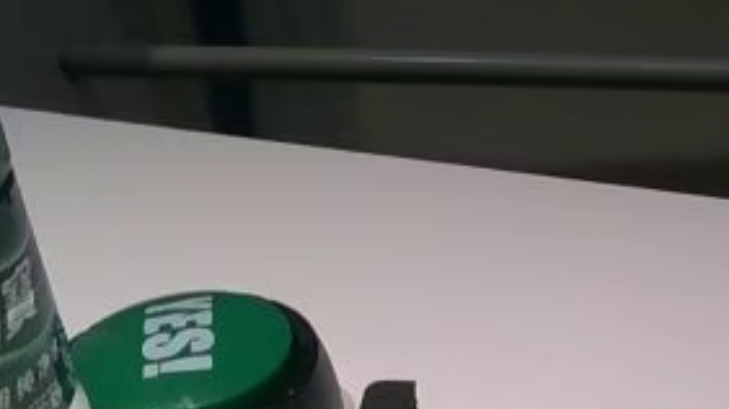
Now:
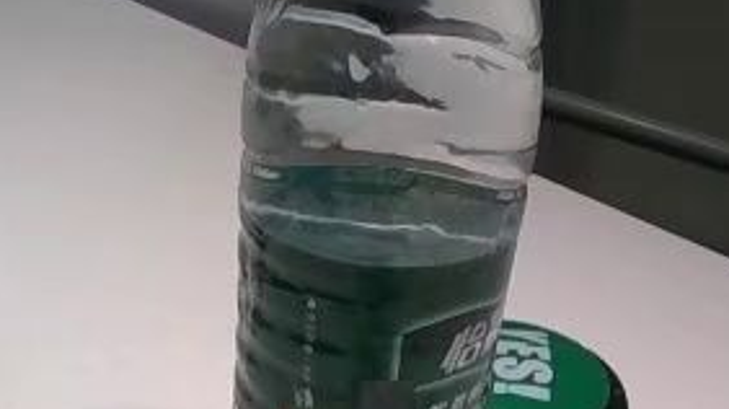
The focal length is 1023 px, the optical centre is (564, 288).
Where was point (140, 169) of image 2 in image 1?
out of view
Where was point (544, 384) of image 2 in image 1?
[204, 352]
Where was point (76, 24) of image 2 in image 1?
out of view
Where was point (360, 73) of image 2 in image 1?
out of view
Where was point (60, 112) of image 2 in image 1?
out of view
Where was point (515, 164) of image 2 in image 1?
out of view
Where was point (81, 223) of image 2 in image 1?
out of view
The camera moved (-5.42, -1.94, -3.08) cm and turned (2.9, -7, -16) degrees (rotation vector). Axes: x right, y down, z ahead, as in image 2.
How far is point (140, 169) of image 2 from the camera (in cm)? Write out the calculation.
Same point in image 1: out of view, so can't triangulate
Depth by eye ≈ 44.5 cm
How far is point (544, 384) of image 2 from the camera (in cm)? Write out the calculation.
Same point in image 1: (204, 352)
Lens distortion: small
With the camera's turn undone = (204, 352) rotated by (-2.9, 7, 16) degrees = (327, 319)
Shift in x = 327 - 544 = -217 px
Pixels from centre = 327 - 564 = -237 px
Depth = (focal length * move right - pixels from centre * move ahead) / shift = (1023 * (-5.42) - (-237) * (-3.08)) / (-217) = (-5544.66 - 729.96) / (-217) = -6274.62 / (-217) = 28.9 cm
